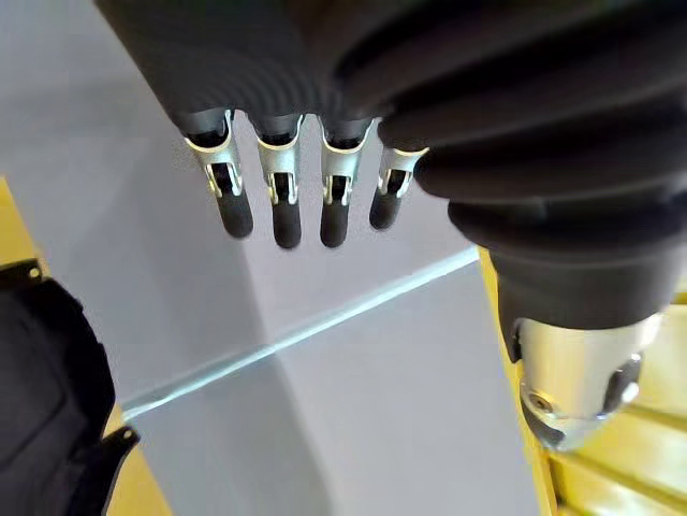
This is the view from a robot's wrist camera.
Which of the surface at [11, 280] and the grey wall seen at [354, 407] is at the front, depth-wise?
The surface at [11, 280]
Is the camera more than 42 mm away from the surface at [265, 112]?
Yes
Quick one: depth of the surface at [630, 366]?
151 mm
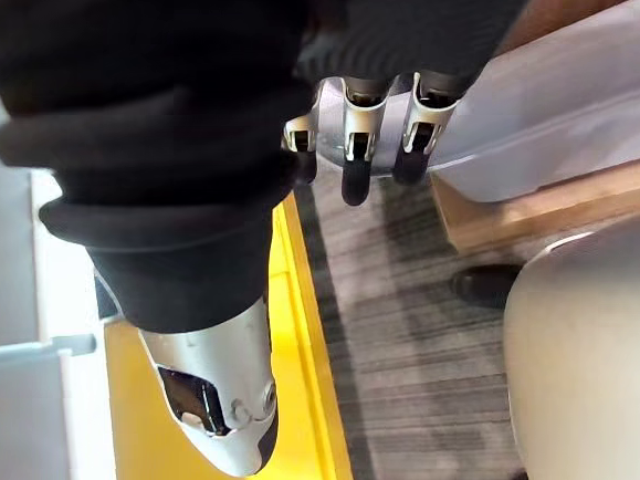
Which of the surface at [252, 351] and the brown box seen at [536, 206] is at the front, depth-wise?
The surface at [252, 351]
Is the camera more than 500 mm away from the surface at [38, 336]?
Yes
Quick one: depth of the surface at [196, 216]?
53 mm
